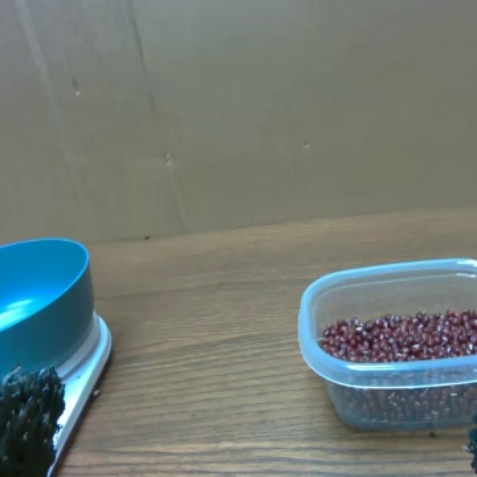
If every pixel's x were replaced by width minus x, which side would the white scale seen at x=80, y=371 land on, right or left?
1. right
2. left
1. right
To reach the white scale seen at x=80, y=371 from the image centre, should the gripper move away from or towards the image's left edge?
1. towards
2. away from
1. towards
